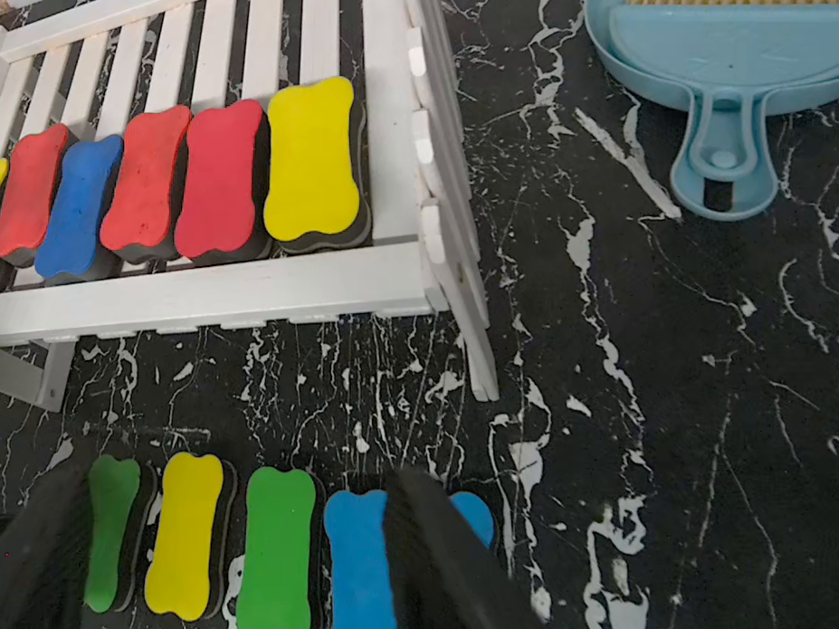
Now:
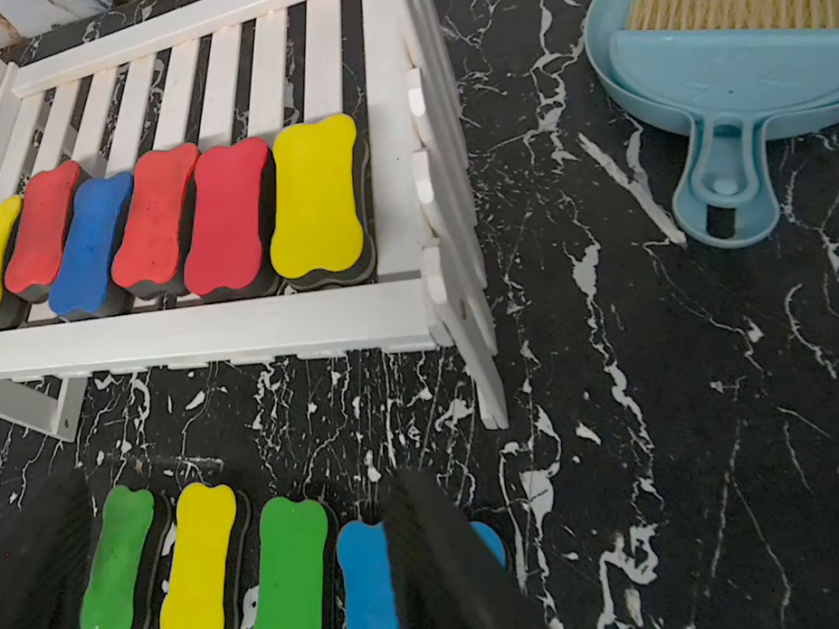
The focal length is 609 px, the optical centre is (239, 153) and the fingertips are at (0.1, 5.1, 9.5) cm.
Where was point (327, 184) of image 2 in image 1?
[323, 147]
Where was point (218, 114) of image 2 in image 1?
[211, 79]
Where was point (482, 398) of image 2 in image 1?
[474, 369]
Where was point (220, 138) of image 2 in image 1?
[213, 102]
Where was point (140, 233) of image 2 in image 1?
[130, 195]
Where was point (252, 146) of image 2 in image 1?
[246, 108]
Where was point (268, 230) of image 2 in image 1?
[261, 192]
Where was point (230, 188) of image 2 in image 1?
[223, 150]
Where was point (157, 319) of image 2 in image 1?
[146, 282]
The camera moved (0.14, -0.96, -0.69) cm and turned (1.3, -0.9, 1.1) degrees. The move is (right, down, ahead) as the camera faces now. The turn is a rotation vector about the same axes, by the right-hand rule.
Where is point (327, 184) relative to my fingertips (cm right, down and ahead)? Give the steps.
Same point in image 1: (323, 147)
Lens distortion: small, but non-square pixels can throw off triangulation
Depth ~ 25.2 cm
Right of the camera = (x - centre x) * depth / focal length = (327 - 239) * 25.2 / 609 = 3.6 cm
Down from the camera = (y - centre y) * depth / focal length = (184 - 153) * 25.2 / 609 = 1.3 cm
From the fingertips = (right, down, depth) - fingertips = (3.6, 1.3, 25.2) - (0.1, 5.1, 9.5) = (3.5, -3.8, 15.7) cm
Between the fingers? no
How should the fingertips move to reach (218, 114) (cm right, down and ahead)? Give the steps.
Same point in image 1: (211, 79)
Lens distortion: small, but non-square pixels can throw off triangulation
Depth ~ 33.6 cm
Right of the camera ~ -1.1 cm
Down from the camera ~ -2.0 cm
From the fingertips = (right, down, depth) - fingertips = (-1.1, -2.0, 33.6) - (0.1, 5.1, 9.5) = (-1.2, -7.1, 24.1) cm
Between the fingers? no
